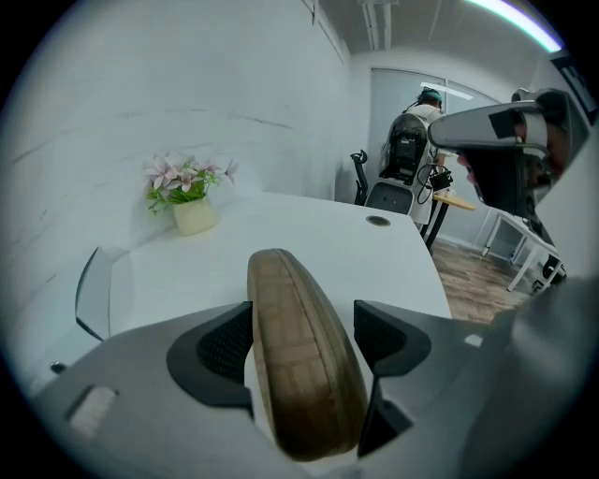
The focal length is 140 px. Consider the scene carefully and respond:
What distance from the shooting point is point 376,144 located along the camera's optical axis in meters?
1.598

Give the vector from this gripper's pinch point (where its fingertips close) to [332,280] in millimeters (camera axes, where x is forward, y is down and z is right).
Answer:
(77, 5, 36)

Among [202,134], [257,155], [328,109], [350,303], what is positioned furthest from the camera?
[328,109]

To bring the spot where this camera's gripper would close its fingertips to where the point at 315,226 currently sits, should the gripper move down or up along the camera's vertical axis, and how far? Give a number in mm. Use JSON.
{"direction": "up", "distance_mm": 78}

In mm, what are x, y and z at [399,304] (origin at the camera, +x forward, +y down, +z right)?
(146, 84, 123)

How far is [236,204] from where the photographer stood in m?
0.451

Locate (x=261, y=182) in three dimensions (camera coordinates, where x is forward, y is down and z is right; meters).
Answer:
(0.577, -0.237, -0.168)

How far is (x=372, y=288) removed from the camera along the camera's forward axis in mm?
171

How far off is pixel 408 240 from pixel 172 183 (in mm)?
489

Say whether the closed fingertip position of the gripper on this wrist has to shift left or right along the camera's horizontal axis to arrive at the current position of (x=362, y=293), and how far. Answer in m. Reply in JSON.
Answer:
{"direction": "right", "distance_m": 0.071}

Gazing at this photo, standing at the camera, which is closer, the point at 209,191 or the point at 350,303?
the point at 350,303

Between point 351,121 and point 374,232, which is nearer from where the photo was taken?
point 374,232

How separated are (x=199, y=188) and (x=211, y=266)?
0.170 m

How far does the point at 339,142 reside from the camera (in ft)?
4.454

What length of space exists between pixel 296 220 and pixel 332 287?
8.25 inches

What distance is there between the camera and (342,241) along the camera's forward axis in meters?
0.265

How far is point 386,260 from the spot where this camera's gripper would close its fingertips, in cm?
17.3

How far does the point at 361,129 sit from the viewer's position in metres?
1.539

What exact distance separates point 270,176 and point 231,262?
20.18 inches

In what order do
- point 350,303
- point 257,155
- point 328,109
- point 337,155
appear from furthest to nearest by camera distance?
1. point 337,155
2. point 328,109
3. point 257,155
4. point 350,303

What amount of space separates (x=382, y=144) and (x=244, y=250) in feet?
7.260

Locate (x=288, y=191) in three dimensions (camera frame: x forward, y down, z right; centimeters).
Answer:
(78.2, -26.5, -6.8)

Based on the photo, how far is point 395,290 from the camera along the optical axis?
6.49 inches

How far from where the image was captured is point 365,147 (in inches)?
65.00

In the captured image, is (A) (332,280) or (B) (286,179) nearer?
(A) (332,280)

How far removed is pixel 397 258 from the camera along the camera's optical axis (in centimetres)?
21.9

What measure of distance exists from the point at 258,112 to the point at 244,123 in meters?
0.090
